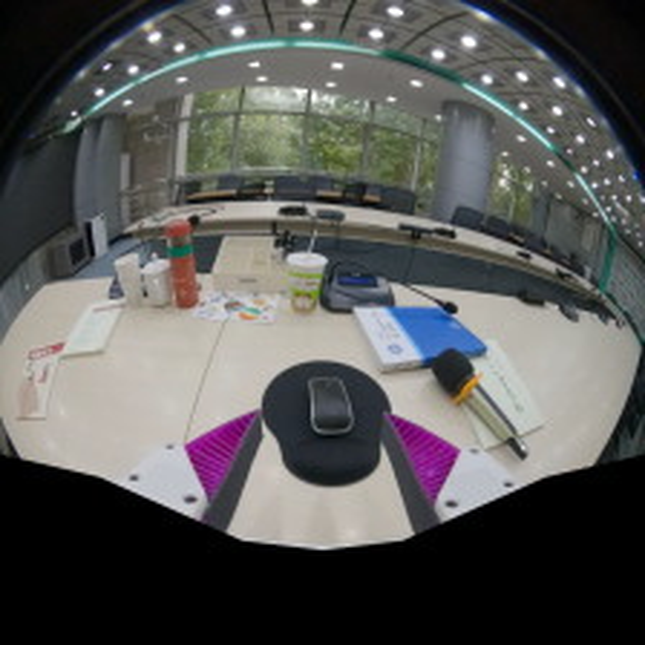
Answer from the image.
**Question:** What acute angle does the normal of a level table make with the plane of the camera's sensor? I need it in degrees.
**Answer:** 34 deg

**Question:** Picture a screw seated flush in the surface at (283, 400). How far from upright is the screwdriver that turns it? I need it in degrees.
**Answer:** 1 deg

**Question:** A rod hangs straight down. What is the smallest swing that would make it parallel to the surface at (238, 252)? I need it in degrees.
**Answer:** 61 deg

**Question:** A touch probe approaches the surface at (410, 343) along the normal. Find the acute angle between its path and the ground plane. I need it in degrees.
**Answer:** 88 deg

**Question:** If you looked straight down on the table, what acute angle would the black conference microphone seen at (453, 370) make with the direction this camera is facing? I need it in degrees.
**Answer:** 36 deg

